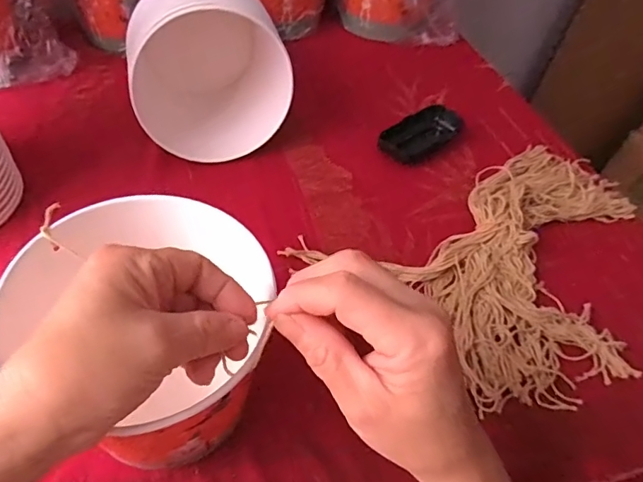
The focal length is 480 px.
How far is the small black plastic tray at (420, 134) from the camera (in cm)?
57.9
